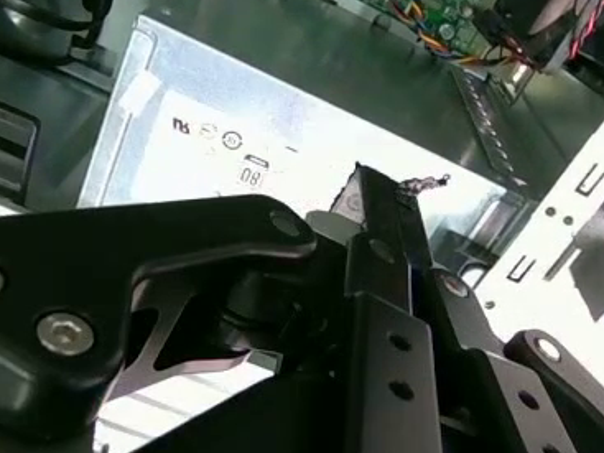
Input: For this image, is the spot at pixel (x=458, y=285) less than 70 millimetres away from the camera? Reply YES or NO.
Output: NO
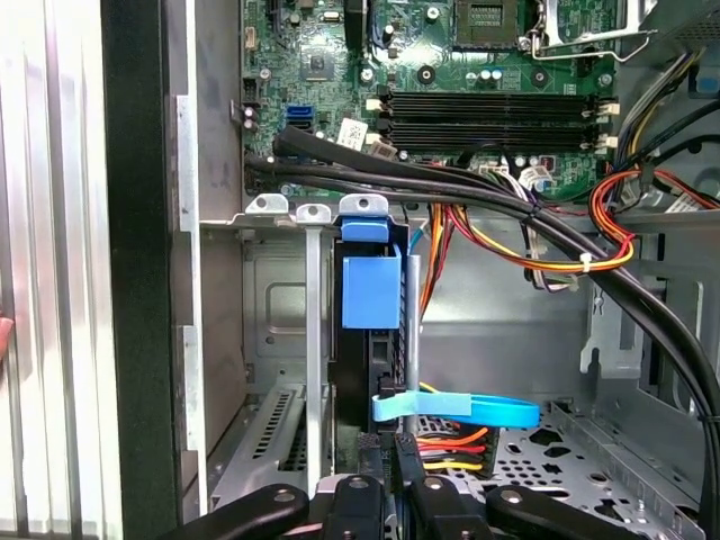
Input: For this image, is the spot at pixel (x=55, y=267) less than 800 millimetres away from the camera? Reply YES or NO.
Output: YES
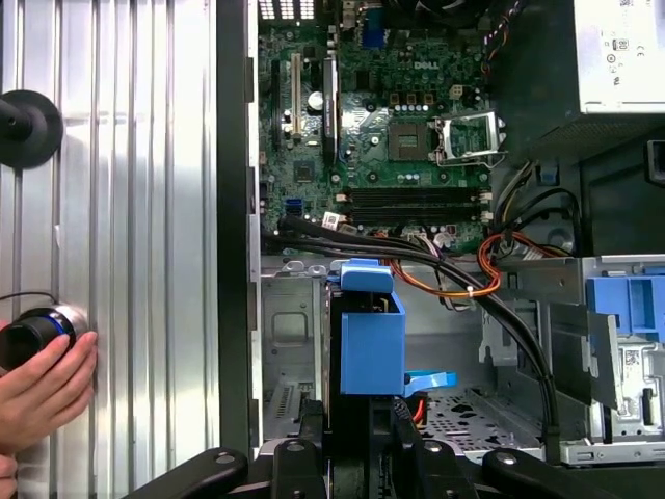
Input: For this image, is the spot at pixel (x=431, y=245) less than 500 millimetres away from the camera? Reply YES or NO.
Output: YES
